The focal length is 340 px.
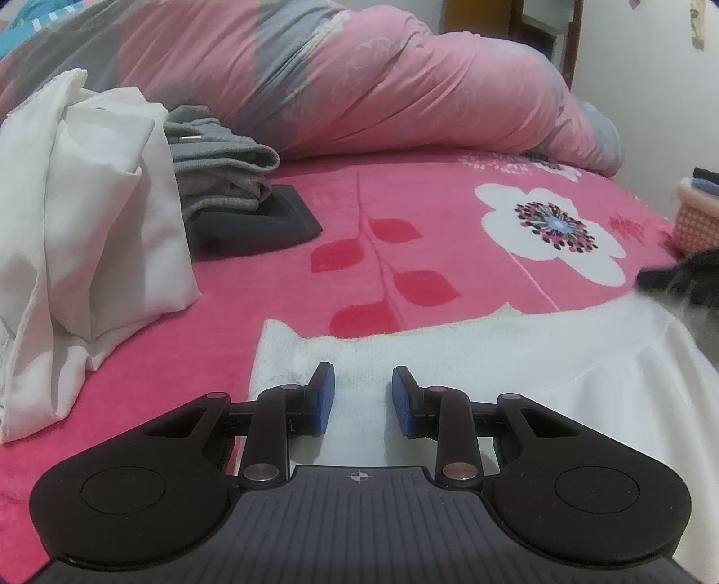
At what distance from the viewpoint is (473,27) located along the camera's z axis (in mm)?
1623

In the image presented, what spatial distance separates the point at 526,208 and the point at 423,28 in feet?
1.05

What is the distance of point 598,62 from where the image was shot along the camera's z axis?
1140 mm

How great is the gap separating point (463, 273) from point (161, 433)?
0.24 metres

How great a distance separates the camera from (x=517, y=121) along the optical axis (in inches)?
19.83

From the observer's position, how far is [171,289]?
0.18 meters

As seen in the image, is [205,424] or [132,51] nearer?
[205,424]

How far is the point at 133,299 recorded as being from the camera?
6.53 inches

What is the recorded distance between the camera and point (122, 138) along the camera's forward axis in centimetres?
13.3

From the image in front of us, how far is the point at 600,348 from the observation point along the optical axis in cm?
16.9

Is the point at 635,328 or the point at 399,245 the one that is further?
the point at 399,245

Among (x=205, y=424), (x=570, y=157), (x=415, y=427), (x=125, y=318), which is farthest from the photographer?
(x=570, y=157)

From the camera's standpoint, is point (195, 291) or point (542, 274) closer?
point (195, 291)

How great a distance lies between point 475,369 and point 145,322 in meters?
0.19

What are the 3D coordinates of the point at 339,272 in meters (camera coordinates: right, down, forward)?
(-0.016, -0.017, 0.248)

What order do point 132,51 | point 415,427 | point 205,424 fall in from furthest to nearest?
1. point 132,51
2. point 415,427
3. point 205,424

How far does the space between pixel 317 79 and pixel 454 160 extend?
268 mm

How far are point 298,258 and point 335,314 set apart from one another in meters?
0.07

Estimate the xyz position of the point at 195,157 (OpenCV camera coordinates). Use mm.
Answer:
(-119, -100, 207)

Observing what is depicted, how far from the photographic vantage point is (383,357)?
15.9 centimetres

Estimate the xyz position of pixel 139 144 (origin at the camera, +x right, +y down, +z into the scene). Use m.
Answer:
(-0.119, -0.081, 0.138)

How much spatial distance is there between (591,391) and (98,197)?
0.26 meters

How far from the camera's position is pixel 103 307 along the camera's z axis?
0.15 metres
